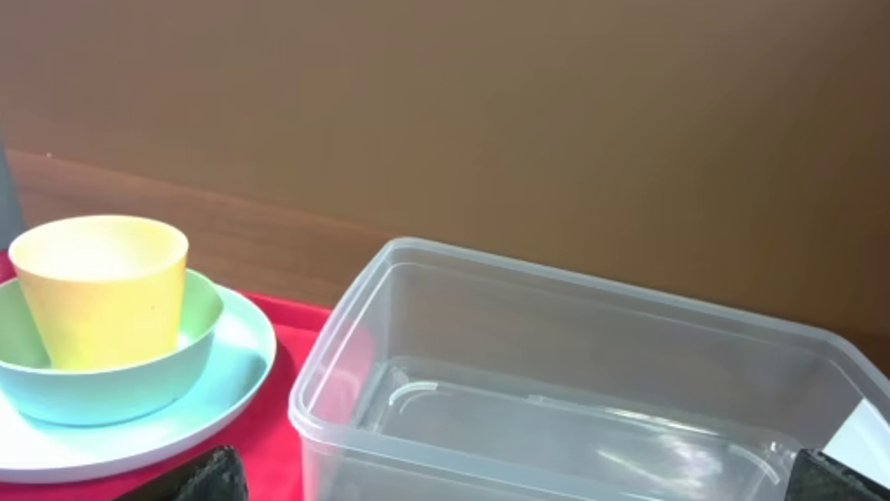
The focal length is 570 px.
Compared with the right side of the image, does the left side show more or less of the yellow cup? more
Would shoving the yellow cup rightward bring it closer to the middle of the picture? yes
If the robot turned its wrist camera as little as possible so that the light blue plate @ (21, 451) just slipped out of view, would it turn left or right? right
